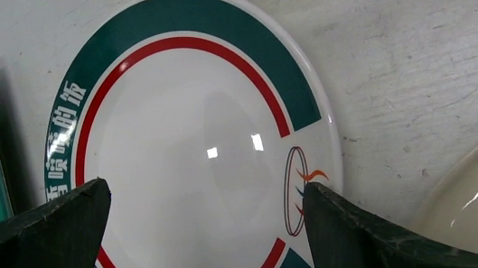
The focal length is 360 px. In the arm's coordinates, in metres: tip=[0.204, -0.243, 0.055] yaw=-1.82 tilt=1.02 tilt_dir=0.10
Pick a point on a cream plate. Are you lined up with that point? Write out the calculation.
Cream plate: at (465, 214)
Going straight down, the gripper lands at: (249, 184)
Error right in the picture ≈ 0.094 m
Error up in the picture ≈ -0.008 m
Picture right, in the arm's axes = (cos(yaw), sin(yaw)) = (cos(-1.82), sin(-1.82)) = (-0.247, -0.969)
Picture up, in the arm's axes = (-sin(yaw), cos(yaw)) = (0.969, -0.247)
Move = error right × picture right + error up × picture up = 0.094 × (-0.247, -0.969) + (-0.008) × (0.969, -0.247) = (-0.031, -0.089) m
New position = tip + move = (0.204, -0.243) + (-0.031, -0.089) = (0.173, -0.332) m
Distance to move = √((-0.031)² + (-0.089)²) = 0.094 m
Lined up (within 0.02 m)? 0.094 ≥ 0.02, so no
